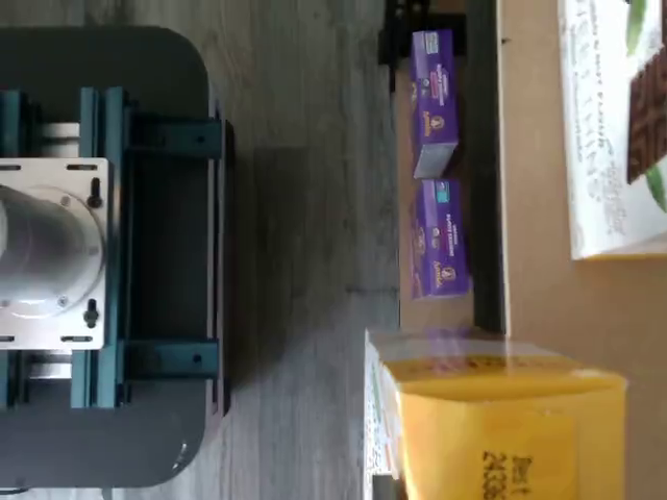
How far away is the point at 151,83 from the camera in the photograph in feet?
2.307

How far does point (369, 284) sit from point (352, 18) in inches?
17.60

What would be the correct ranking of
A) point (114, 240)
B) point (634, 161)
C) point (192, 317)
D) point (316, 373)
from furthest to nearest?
point (316, 373) → point (192, 317) → point (114, 240) → point (634, 161)

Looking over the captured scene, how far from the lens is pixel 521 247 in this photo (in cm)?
29.1

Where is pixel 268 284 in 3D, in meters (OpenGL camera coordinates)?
(-0.119, -0.038, -1.011)

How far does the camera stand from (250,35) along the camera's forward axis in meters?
1.054

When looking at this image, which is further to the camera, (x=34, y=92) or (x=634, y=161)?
(x=34, y=92)

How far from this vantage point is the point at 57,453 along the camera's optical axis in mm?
668

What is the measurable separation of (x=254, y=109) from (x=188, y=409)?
0.550m

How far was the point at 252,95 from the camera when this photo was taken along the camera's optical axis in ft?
3.423

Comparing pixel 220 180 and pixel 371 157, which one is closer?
pixel 220 180

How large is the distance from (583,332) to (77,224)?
1.601ft

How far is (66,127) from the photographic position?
0.691m

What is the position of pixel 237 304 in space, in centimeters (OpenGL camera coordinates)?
(-16.9, -7.0, -101.0)

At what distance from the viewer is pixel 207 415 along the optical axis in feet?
2.218

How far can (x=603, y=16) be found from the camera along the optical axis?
9.44 inches

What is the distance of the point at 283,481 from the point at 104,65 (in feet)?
2.125

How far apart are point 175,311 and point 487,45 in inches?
18.74

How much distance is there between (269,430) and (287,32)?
2.134 ft

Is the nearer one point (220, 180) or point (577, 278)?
point (577, 278)

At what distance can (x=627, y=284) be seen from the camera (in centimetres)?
28.9

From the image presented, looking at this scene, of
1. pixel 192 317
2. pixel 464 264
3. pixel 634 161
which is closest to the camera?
pixel 634 161

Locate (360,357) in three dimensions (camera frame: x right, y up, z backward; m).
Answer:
(0.028, -0.153, -0.996)
